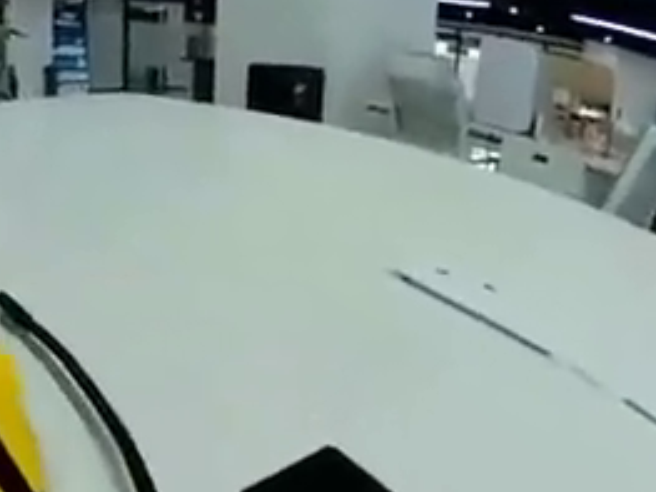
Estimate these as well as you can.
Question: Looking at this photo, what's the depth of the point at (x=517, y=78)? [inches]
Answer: Approximately 82.5 inches.

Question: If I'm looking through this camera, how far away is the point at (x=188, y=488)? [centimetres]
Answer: Approximately 15.3 centimetres.

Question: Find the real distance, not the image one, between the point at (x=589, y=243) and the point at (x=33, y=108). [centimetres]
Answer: Approximately 128.9 centimetres.

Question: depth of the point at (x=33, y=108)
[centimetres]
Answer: Approximately 119.5 centimetres.

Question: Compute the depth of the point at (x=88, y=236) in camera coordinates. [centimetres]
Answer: Approximately 35.6 centimetres.

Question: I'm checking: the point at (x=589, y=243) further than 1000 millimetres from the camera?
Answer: Nope.

